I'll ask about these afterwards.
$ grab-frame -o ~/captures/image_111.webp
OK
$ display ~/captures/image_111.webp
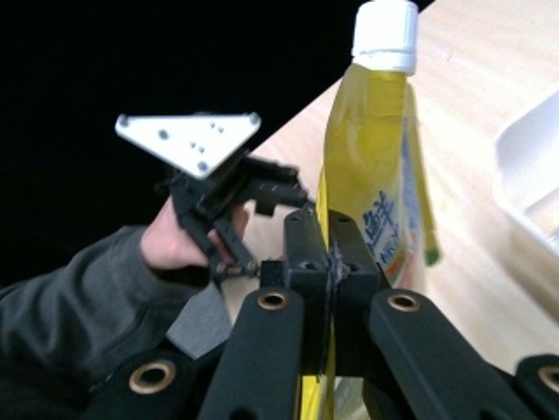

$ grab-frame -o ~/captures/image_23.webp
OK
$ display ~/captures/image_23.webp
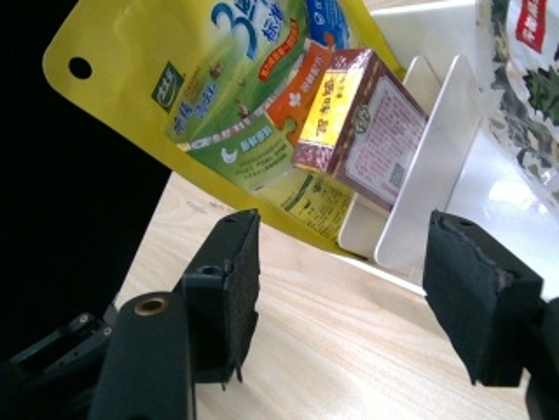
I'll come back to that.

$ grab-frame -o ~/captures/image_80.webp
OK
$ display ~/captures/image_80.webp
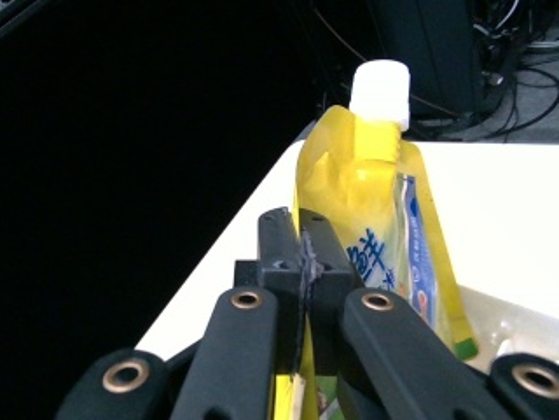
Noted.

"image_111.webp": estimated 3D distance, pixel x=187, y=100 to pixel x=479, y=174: 86.1 cm.
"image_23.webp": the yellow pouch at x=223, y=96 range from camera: 16.4 cm.
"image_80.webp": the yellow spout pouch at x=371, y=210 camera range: 14.5 cm.
